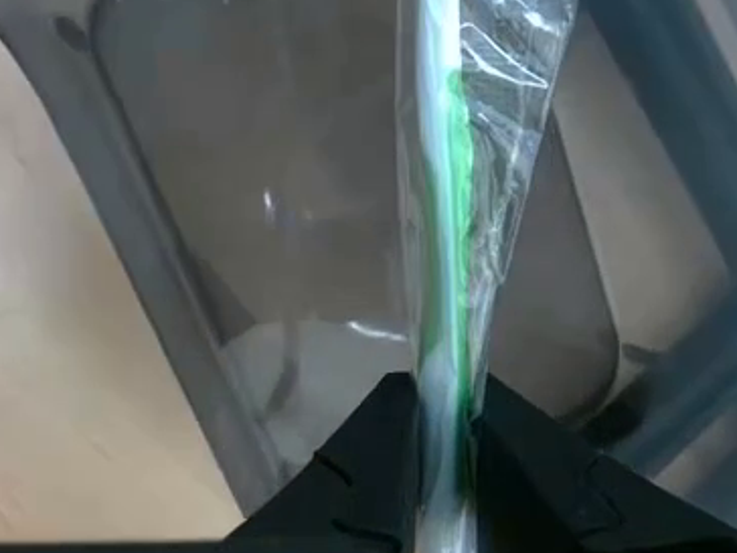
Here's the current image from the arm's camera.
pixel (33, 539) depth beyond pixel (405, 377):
8.2 cm
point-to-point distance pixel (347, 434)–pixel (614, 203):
16.1 cm
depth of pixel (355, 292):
19.8 cm
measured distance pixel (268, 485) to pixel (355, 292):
6.4 cm
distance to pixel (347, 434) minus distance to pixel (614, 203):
-13.1 cm
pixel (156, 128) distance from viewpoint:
17.8 cm
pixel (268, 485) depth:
19.9 cm
